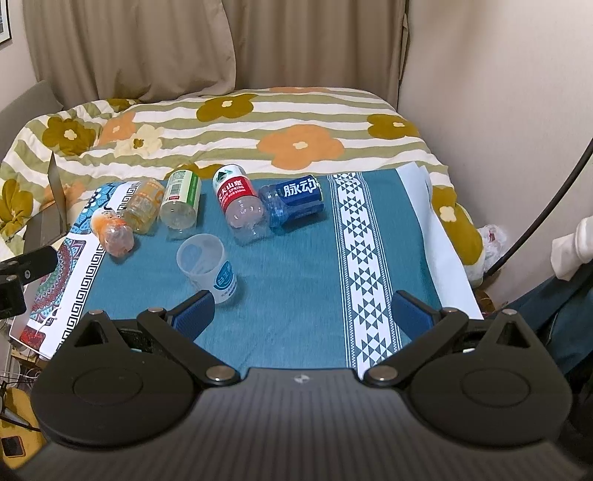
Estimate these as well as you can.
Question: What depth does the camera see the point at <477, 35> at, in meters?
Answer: It's roughly 0.63 meters from the lens.

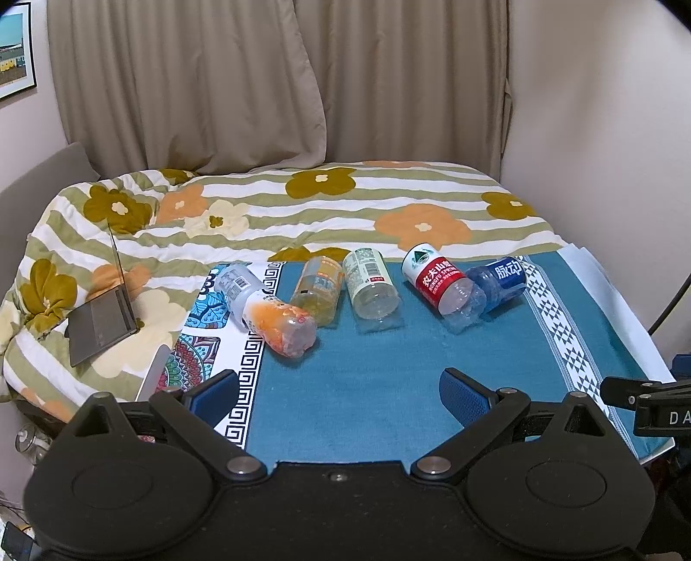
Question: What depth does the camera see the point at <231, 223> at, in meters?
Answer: It's roughly 1.03 meters from the lens.

